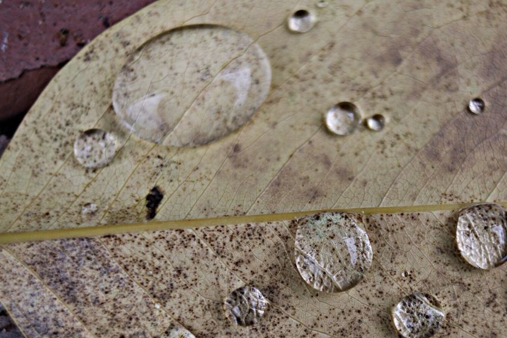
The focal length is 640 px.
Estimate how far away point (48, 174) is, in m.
0.048
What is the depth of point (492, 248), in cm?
4.6
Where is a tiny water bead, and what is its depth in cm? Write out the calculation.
Position in the image: (192, 84)
Edges: (114, 107), (268, 62)
Size in pixels = sqrt((268 - 114)^2 + (107 - 62)^2) = 160 px
Real size ≈ 1.2 cm
Distance = focal length * real size / size in pixels = 640 * 1.2 / 160 = 4.8 cm
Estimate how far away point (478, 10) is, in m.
0.047
